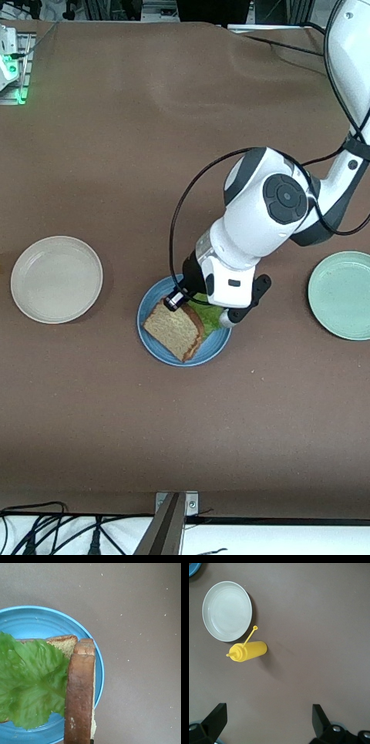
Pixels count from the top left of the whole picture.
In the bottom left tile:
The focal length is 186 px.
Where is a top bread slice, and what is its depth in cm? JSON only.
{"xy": [79, 702], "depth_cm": 11.5}
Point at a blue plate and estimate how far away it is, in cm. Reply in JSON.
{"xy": [28, 620], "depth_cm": 23.0}
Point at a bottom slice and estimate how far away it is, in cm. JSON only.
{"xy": [59, 642], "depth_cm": 24.3}
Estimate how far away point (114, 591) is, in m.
0.28
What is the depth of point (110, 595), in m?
0.27
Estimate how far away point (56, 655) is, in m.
0.23
